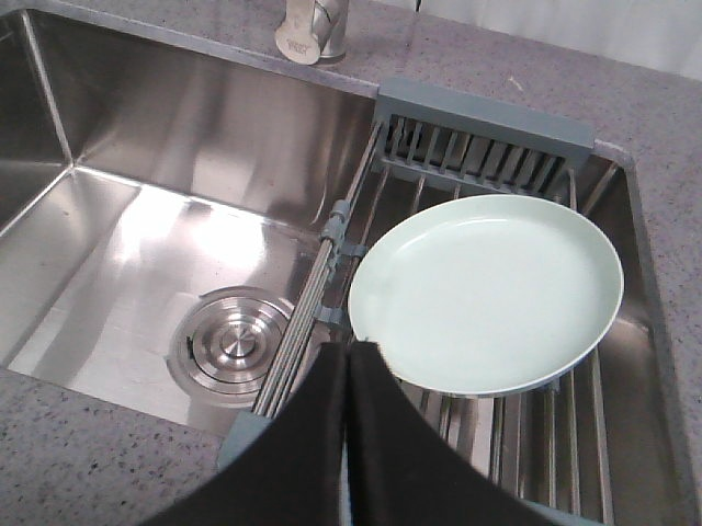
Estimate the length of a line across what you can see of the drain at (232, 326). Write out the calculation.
True span ≈ 12.5 cm
Endpoints: (202, 397), (249, 287)
Span in the image = √((249 − 202)² + (397 − 287)²) = 120 px
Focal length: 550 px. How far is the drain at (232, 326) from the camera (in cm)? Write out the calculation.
Depth = focal length × true span / span in the image = 550 × 12.5 / 120 = 57.3 cm
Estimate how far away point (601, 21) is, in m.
0.58
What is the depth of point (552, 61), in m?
0.58
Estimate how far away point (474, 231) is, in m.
0.44
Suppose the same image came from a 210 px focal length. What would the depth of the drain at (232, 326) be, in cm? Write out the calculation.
Depth = focal length × true span / span in the image = 210 × 12.5 / 120 = 21.9 cm
